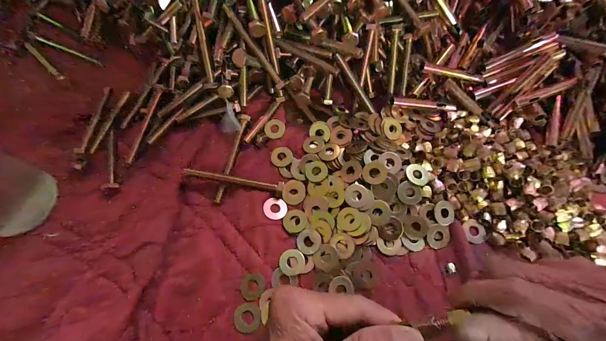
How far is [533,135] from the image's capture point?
315 millimetres

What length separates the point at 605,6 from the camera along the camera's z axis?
0.300 m

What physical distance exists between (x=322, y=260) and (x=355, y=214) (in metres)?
0.055

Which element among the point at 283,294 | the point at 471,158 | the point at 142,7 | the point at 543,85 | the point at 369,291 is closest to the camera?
the point at 283,294

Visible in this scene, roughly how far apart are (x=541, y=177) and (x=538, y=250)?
75 millimetres

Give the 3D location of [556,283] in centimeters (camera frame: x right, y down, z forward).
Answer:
(14.2, 6.3, 15.3)

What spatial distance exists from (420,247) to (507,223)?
0.298ft

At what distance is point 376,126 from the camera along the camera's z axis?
0.311m

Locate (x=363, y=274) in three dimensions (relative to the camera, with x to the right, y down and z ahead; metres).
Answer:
(0.058, 0.100, 0.263)

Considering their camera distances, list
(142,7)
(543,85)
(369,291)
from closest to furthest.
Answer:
(369,291) < (543,85) < (142,7)

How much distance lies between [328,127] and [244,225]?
0.478 feet

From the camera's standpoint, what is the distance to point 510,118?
12.57 inches

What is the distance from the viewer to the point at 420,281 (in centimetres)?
26.4

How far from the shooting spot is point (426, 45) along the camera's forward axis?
13.63 inches

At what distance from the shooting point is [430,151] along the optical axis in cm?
30.3

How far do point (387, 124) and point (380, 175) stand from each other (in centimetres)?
6.9

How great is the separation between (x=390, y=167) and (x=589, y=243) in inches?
7.73

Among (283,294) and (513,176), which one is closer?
(283,294)

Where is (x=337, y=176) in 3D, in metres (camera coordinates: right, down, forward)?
(0.038, 0.006, 0.295)

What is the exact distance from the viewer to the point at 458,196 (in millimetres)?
288

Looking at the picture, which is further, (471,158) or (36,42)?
(36,42)

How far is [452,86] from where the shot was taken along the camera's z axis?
12.82 inches

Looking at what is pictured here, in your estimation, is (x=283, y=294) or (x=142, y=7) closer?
(x=283, y=294)
